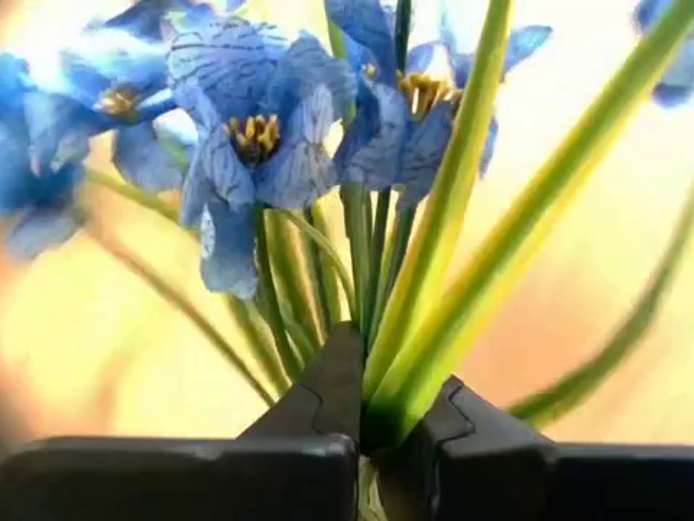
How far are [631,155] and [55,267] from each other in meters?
0.320

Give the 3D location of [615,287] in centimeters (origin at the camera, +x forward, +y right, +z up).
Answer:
(21.6, 11.7, -1.2)

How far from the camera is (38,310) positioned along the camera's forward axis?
0.283 metres

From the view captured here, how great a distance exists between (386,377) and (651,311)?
0.184 metres

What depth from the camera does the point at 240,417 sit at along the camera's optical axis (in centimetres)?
25.2

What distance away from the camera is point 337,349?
0.291 ft

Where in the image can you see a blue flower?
[259,117]

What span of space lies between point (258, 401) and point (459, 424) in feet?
0.673

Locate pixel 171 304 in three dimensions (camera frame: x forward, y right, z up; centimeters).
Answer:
(26.2, -10.2, -2.6)

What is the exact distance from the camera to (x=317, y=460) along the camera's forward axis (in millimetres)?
34

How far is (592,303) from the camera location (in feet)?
0.713

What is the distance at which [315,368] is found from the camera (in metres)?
0.080

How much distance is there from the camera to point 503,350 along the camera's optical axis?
0.738 feet

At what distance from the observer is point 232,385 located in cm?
25.4

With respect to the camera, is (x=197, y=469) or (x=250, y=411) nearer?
(x=197, y=469)

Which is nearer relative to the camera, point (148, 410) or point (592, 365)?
point (592, 365)

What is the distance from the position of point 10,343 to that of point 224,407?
0.160 meters

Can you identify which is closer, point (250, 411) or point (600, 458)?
point (600, 458)
